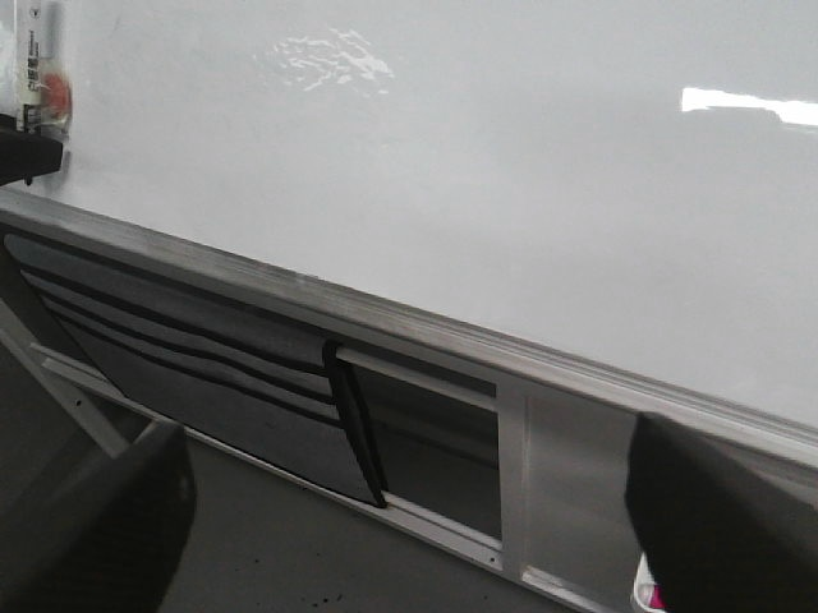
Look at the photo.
What lateral offset do the fingertips have to make up to be aligned with the board at 513,165?
right: 5.0cm
Along the gripper's pointing direction, how far is the fingertip plane from the board at 513,165?
about 20.5cm
